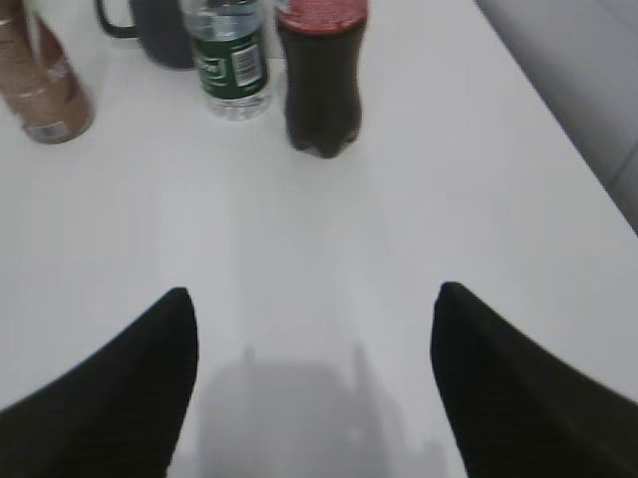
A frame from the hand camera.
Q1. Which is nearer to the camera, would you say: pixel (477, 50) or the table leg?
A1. Can't see any table leg

